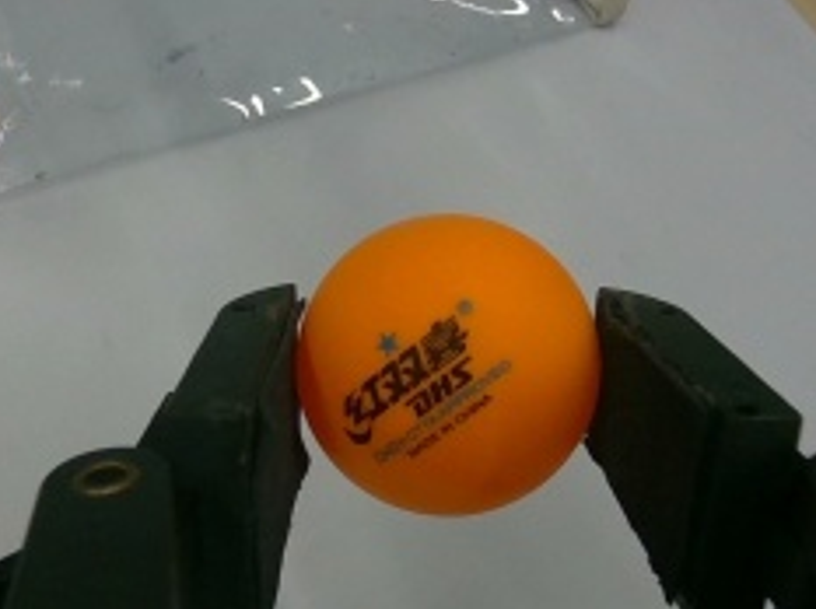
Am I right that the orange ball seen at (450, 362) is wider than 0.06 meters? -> no
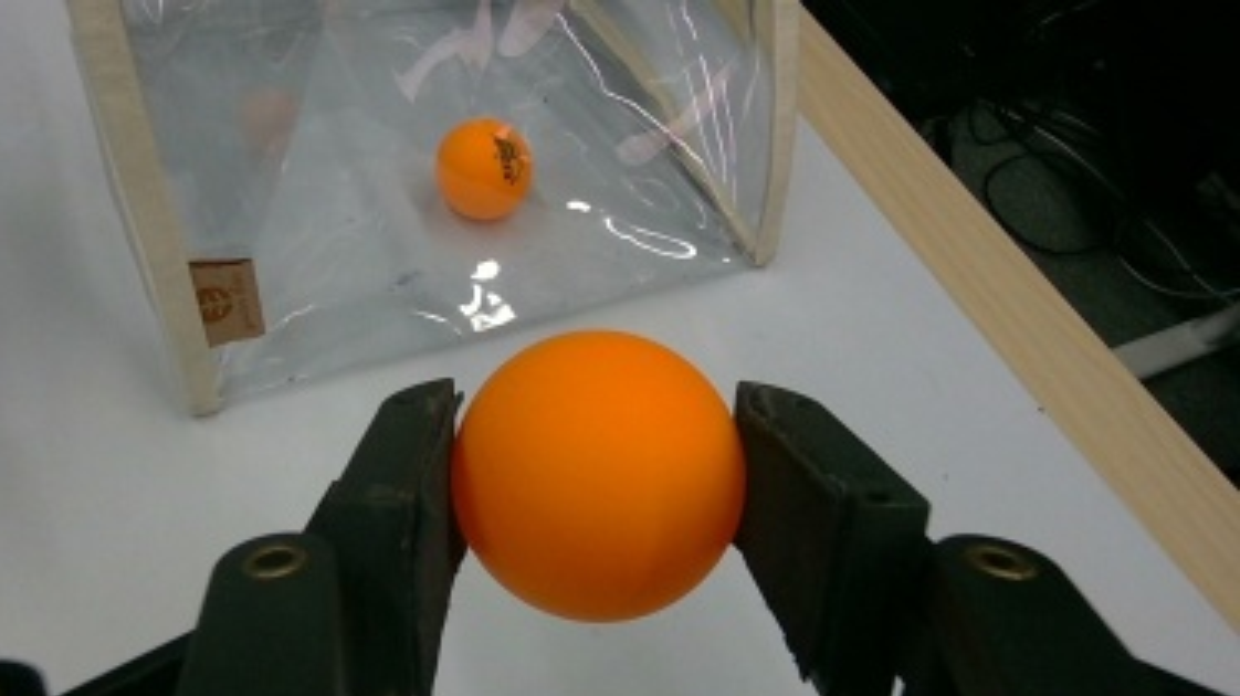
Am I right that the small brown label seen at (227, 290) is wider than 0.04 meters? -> no
